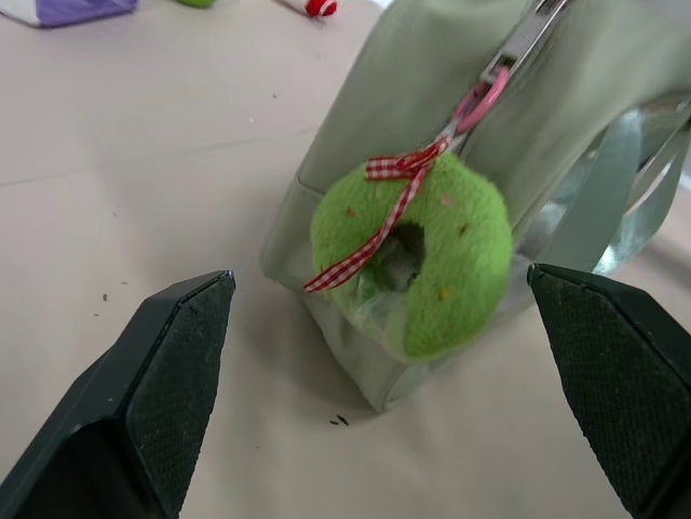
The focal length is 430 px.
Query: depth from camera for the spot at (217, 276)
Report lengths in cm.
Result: approx. 9.6 centimetres
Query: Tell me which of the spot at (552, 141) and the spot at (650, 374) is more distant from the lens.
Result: the spot at (552, 141)
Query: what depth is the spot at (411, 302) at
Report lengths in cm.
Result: approx. 12.1 centimetres
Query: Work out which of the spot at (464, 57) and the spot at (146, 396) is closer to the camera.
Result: the spot at (146, 396)
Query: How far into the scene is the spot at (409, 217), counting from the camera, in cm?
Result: approx. 12.6 centimetres
